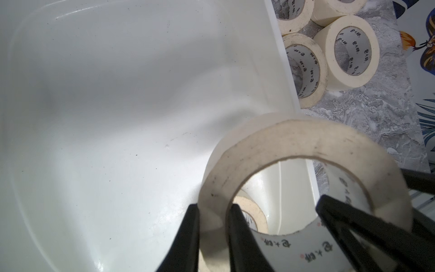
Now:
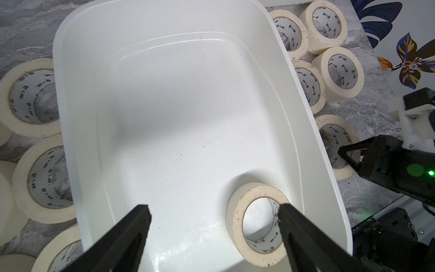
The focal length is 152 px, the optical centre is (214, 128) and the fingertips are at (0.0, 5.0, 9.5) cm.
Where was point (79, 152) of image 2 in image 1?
out of view
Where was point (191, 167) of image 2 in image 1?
[148, 169]
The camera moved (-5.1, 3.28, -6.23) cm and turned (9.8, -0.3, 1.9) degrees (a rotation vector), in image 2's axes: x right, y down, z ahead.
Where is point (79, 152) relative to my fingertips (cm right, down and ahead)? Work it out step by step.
Same point in image 1: out of view, so can't triangulate
Estimated depth ≈ 17.9 cm
Right of the camera ≈ -15.8 cm
Down from the camera ≈ 2.7 cm
Offset = (right, down, depth) − fingertips = (-15.8, 2.7, 17.9) − (0.0, 5.0, 9.5) = (-15.8, -2.3, 8.4) cm
Is that point where the fingertips would close? no
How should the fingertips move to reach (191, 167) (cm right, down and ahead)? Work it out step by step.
Same point in image 1: (148, 169)
Lens distortion: small
Corrected for the turn = (148, 169) rotated by (-9.8, 0.3, -1.9) degrees = (147, 201)
Disparity in x = 147 − 191 = -44 px
Pixels from centre = 147 − 214 = -67 px
Depth = (focal length × move right − pixels from centre × move ahead) ÷ disparity = (152 × (-5.1) − (-67) × (-6.23)) ÷ (-44) = (-775.2 − 417.41) ÷ (-44) = -1192.61 ÷ (-44) = 27.1 cm
Right of the camera ≈ -4.1 cm
Down from the camera ≈ 6.5 cm
Offset = (right, down, depth) − fingertips = (-4.1, 6.5, 27.1) − (0.0, 5.0, 9.5) = (-4.1, 1.5, 17.6) cm
Is that point where the fingertips would close? no
